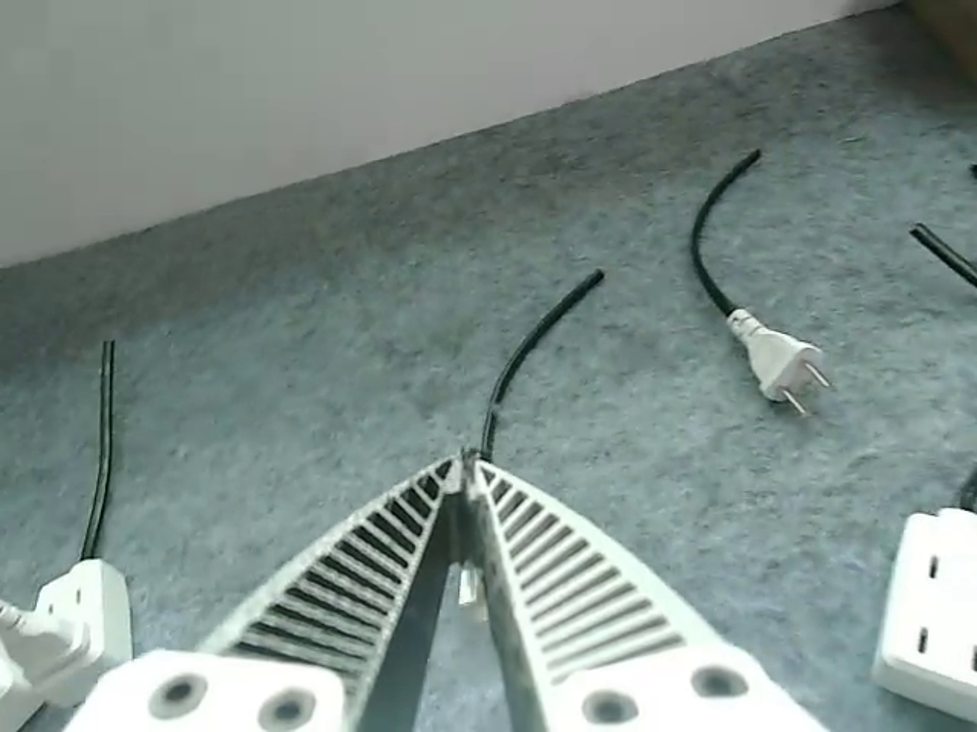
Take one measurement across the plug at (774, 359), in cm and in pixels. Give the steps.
Actual size ≈ 2.1 cm
Endpoints: (760, 387), (787, 336)
Size in the image = √((787 - 760)² + (387 - 336)²) = 58 px
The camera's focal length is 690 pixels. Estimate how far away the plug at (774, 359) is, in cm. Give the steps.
Depth = focal length × actual size / size in the image = 690 × 2.1 / 58 = 25.0 cm
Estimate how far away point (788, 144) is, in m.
0.351
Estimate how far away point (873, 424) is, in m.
0.242
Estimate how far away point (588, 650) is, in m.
0.077
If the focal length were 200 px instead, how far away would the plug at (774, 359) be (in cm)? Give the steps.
Depth = focal length × actual size / size in the image = 200 × 2.1 / 58 = 7.2 cm
